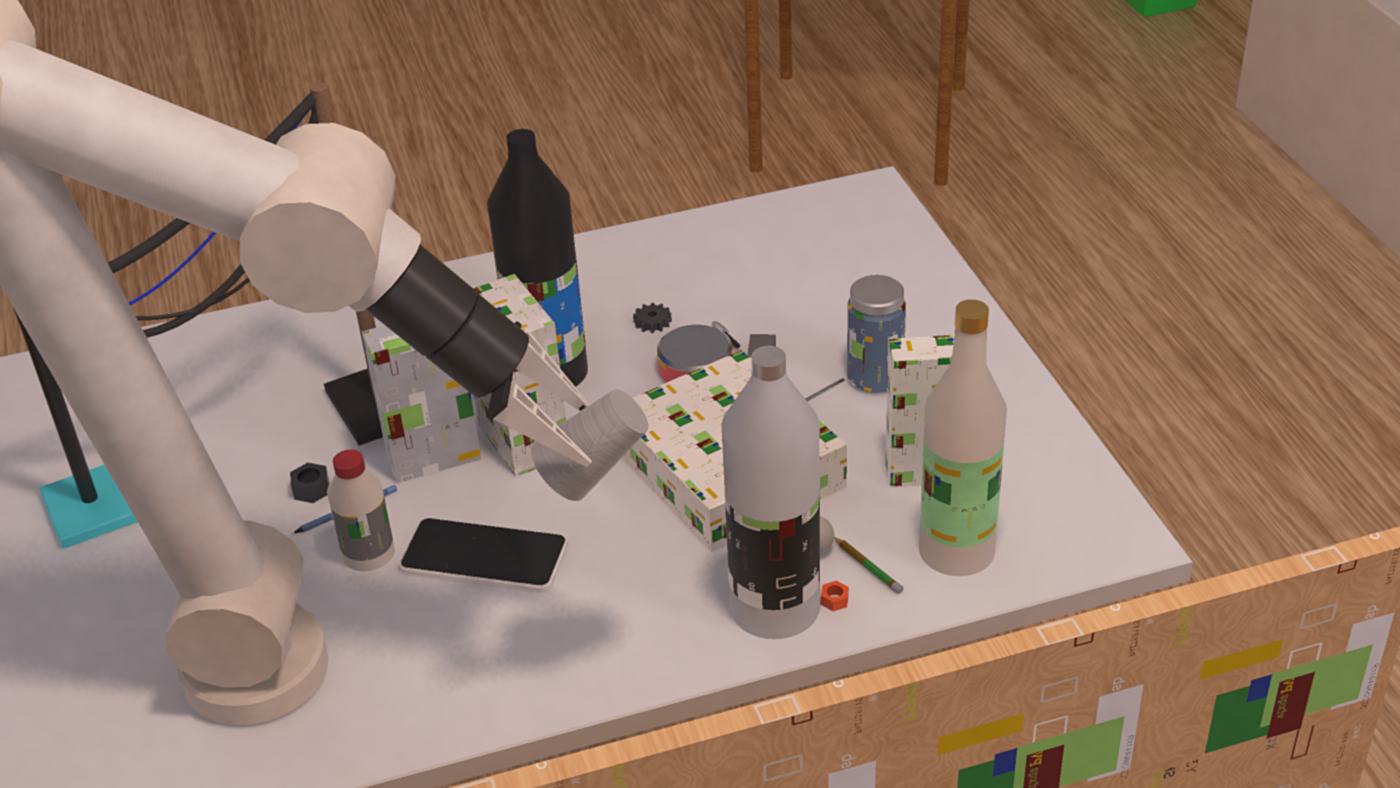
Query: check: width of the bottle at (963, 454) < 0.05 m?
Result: no
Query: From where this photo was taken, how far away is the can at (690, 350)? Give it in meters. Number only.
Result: 2.04
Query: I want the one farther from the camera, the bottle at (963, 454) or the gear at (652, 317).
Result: gear
